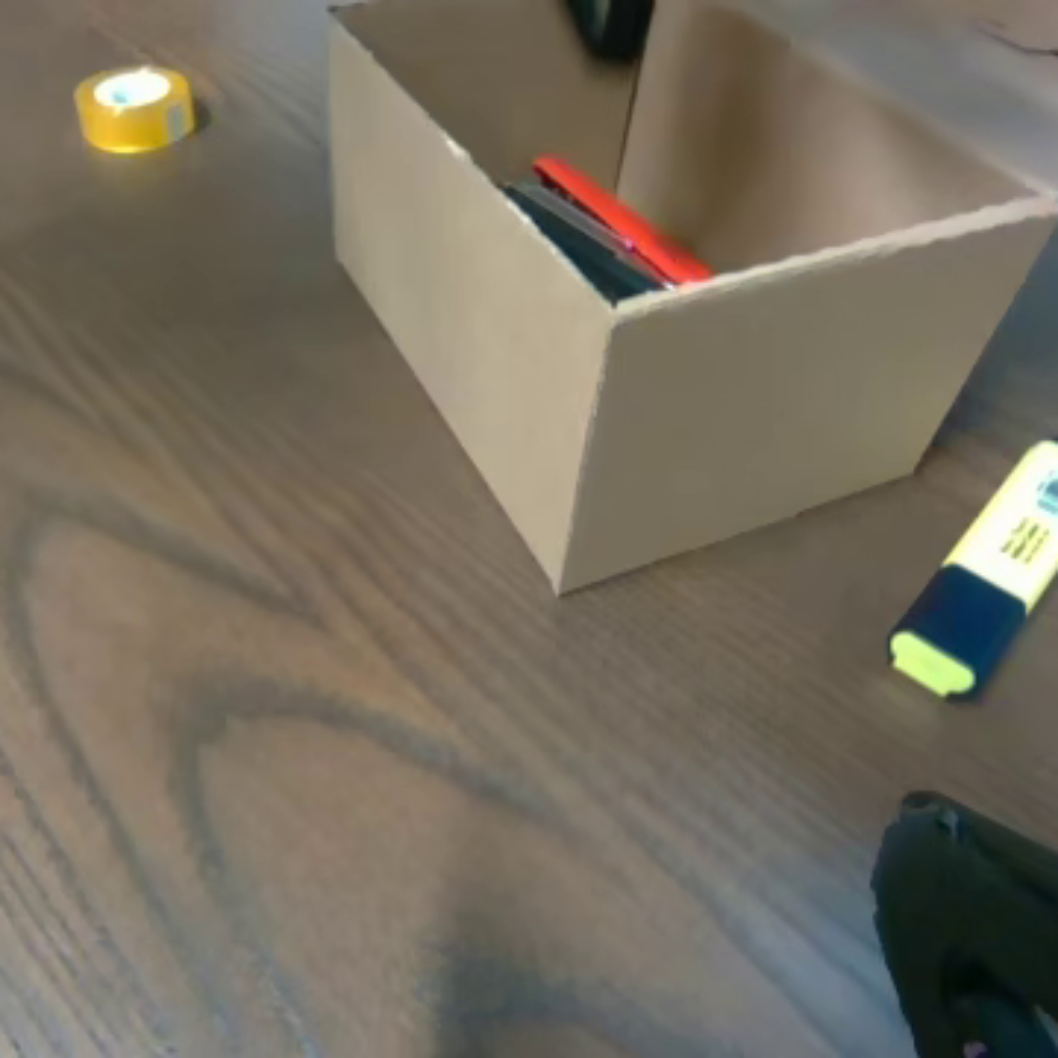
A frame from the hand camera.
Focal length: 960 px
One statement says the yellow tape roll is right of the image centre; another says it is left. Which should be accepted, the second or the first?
the second
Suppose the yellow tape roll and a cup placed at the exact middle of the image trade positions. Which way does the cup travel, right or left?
left
